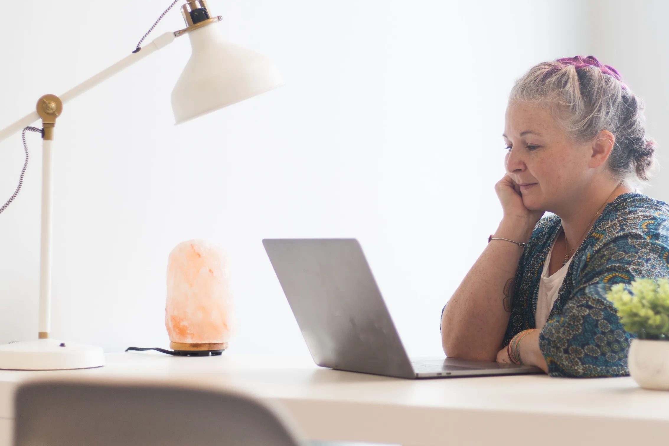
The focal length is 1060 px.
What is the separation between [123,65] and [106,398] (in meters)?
1.00

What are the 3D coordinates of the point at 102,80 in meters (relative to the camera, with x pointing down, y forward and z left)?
(-0.22, 1.64, 0.35)

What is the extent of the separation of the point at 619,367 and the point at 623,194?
0.39m

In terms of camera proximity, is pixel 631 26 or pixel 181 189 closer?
pixel 181 189

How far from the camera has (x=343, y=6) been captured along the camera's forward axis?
2390 mm

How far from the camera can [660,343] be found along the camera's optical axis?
1166 millimetres

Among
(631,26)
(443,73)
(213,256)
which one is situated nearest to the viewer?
(213,256)

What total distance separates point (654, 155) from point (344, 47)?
0.83m

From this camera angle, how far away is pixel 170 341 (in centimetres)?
185

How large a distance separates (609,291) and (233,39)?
1.03 metres

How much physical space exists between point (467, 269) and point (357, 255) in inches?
56.9

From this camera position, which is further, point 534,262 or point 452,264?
point 452,264

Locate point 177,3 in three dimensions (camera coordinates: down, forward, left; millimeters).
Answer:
(-419, 2034, 299)

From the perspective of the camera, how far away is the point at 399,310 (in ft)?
8.24

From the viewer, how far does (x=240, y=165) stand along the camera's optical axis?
2.14 m

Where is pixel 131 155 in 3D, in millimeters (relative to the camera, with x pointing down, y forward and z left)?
(-123, 1948, 367)

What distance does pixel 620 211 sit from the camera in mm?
1582

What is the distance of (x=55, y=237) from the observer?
1828 millimetres

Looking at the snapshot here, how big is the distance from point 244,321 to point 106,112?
0.52 m

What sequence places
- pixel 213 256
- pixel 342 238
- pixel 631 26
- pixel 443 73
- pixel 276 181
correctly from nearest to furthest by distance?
pixel 342 238 < pixel 213 256 < pixel 276 181 < pixel 443 73 < pixel 631 26

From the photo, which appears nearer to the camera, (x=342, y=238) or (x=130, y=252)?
(x=342, y=238)

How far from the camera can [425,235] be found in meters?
2.60

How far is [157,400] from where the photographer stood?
0.70 m
